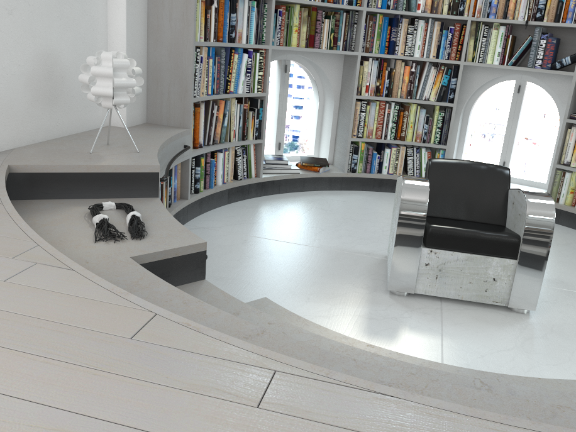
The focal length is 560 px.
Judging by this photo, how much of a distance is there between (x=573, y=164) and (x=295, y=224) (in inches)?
96.2

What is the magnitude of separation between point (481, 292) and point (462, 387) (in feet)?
5.67

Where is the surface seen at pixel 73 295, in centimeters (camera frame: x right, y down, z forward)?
(-55, 20, 145)

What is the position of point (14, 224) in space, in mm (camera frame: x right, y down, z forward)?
(-923, 29, 1884)

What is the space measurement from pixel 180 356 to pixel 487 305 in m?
2.42

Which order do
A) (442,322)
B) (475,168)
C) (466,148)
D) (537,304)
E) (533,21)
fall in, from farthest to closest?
(466,148) → (533,21) → (475,168) → (537,304) → (442,322)

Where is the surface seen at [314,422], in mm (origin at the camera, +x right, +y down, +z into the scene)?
(50, 388, 1054)

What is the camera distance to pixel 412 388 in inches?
58.2

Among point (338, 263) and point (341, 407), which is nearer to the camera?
point (341, 407)

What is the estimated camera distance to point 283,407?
1090 mm

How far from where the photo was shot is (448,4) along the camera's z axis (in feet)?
16.1

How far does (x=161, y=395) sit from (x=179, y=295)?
2.61 ft

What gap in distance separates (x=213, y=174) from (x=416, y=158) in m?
2.06

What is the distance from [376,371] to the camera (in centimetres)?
154

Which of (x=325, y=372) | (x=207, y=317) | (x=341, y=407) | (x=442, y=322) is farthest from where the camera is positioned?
(x=442, y=322)

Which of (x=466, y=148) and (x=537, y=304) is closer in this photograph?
(x=537, y=304)

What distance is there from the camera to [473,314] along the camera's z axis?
307cm

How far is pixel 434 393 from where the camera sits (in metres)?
1.47

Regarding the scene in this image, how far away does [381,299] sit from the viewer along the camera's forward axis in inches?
124

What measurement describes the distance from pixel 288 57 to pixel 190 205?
6.25ft

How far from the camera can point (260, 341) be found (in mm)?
1642

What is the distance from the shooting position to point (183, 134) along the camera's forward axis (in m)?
3.80

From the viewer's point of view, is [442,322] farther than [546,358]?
Yes
